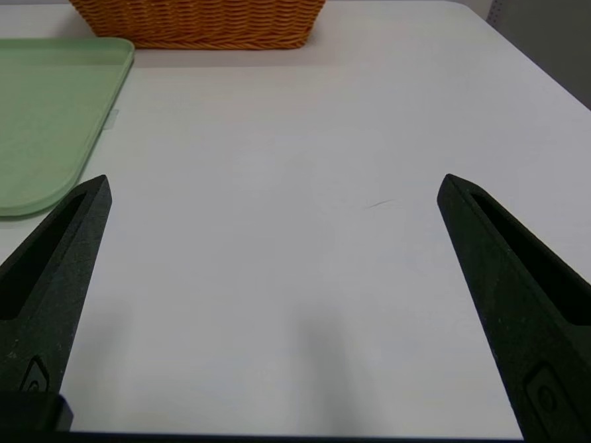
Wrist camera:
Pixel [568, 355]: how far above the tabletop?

0.119 meters

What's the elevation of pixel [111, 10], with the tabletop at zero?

0.042 meters

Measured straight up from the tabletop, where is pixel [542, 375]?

0.111 meters

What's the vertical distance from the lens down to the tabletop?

0.183 meters

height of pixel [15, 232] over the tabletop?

0.000 meters

